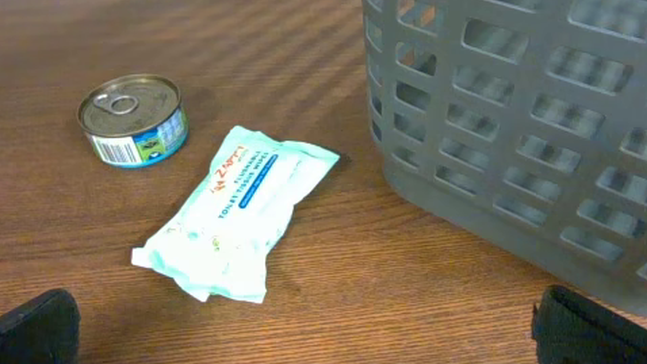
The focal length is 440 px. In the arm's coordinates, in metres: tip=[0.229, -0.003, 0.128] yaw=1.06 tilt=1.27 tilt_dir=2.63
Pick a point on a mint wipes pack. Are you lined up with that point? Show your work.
Mint wipes pack: pixel (209, 249)
Going straight down, the gripper lands: below the picture
Gap right in the picture ≈ -0.062 m
Gap up in the picture ≈ 0.097 m
Picture right, in the arm's axes = (cos(yaw), sin(yaw)) = (cos(1.06), sin(1.06)) = (0.489, 0.872)
Picture up, in the arm's axes = (-sin(yaw), cos(yaw)) = (-0.872, 0.489)
Move = gap right × picture right + gap up × picture up = -0.062 × (0.489, 0.872) + 0.097 × (-0.872, 0.489) = (-0.115, -0.007) m
New position = tip + move = (0.229, -0.003) + (-0.115, -0.007) = (0.114, -0.010) m
Length of the move = √((-0.115)² + (-0.007)²) = 0.115 m
Lined up (within 0.02 m)? 0.115 ≥ 0.02, so no
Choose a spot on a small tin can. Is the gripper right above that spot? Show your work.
Small tin can: pixel (131, 111)
Going straight down, the gripper lands: below the picture
Gap right in the picture ≈ -0.140 m
Gap up in the picture ≈ 0.213 m
Picture right, in the arm's axes = (cos(yaw), sin(yaw)) = (cos(1.06), sin(1.06)) = (0.489, 0.872)
Picture up, in the arm's axes = (-sin(yaw), cos(yaw)) = (-0.872, 0.489)
Move = gap right × picture right + gap up × picture up = -0.140 × (0.489, 0.872) + 0.213 × (-0.872, 0.489) = (-0.254, -0.018) m
New position = tip + move = (0.229, -0.003) + (-0.254, -0.018) = (-0.025, -0.021) m
Length of the move = √((-0.254)² + (-0.018)²) = 0.255 m
Lined up (within 0.02 m)? 0.255 ≥ 0.02, so no
